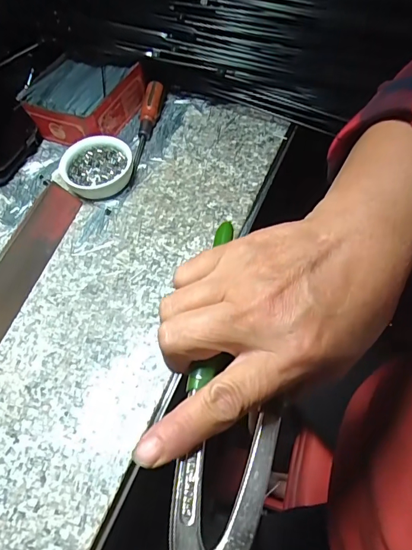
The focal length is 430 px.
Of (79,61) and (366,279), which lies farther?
(79,61)

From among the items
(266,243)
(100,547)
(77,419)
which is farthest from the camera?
(77,419)

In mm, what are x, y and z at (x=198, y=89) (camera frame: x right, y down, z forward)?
(-9, -224, 514)

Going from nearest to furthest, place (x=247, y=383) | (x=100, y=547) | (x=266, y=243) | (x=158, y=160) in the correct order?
(x=247, y=383) → (x=266, y=243) → (x=100, y=547) → (x=158, y=160)

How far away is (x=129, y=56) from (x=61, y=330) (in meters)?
0.328

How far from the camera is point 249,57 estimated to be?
0.479 meters

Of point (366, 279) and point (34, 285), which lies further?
point (34, 285)

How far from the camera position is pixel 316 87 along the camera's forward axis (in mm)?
464

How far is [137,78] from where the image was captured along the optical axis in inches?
19.59

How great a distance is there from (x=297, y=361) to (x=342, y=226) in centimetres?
7.3

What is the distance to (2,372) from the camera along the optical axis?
34.2 cm

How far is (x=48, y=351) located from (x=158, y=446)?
0.681 feet

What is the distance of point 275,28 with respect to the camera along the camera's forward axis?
48.2cm

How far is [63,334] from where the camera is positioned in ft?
1.173

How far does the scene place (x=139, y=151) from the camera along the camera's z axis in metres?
0.473

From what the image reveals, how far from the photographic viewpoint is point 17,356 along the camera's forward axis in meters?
0.349

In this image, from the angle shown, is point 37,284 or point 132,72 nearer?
point 37,284

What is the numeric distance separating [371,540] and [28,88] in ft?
1.757

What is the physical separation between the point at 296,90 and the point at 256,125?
5.6 centimetres

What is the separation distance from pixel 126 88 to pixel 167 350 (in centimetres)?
39.3

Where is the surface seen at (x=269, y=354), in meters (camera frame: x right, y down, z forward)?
(0.028, 0.034, 0.184)

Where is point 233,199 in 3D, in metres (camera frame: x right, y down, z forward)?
(0.028, -0.076, 0.429)

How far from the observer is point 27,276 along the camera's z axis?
1.259 feet
